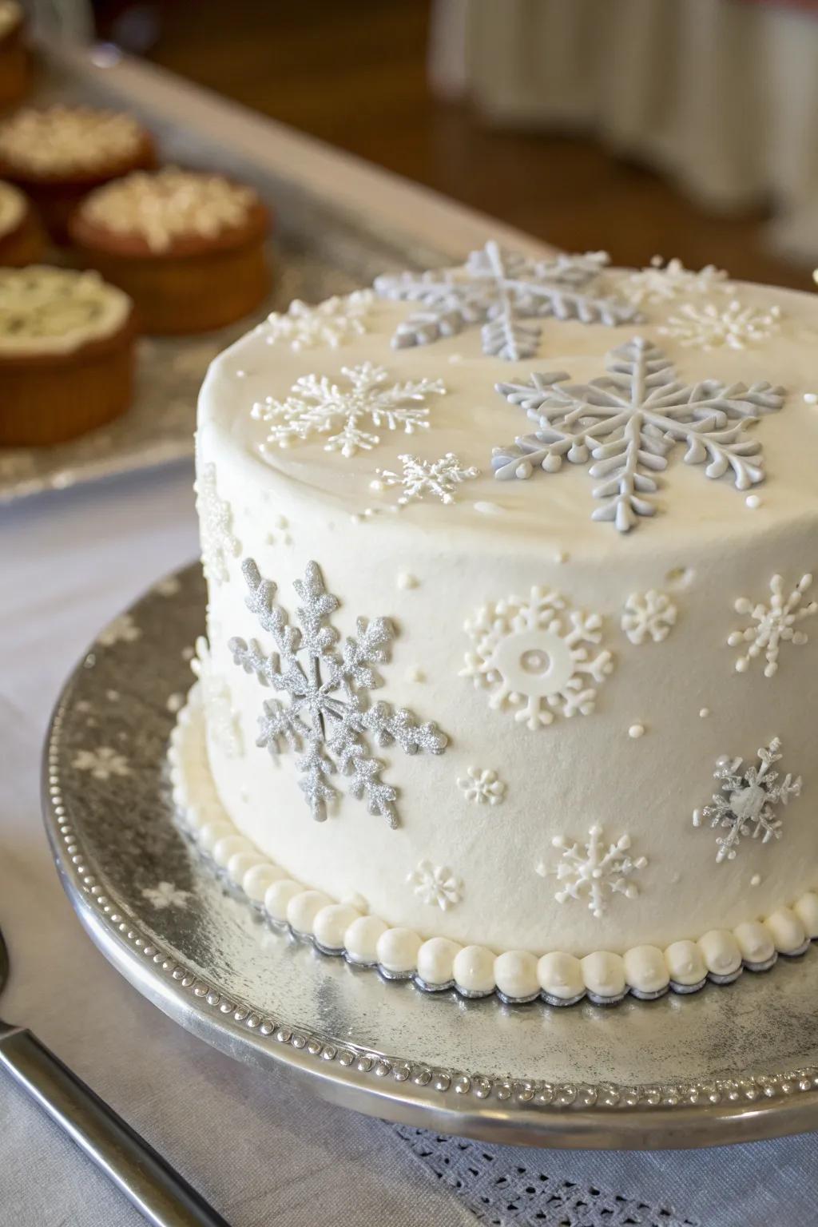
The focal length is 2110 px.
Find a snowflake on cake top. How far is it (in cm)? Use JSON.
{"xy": [634, 430], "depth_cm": 51.6}
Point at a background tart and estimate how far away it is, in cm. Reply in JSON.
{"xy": [178, 245], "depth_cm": 95.4}
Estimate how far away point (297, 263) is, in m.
1.009
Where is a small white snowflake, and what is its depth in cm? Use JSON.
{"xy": [347, 409], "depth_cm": 53.5}
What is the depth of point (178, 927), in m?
0.542
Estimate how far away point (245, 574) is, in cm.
52.6
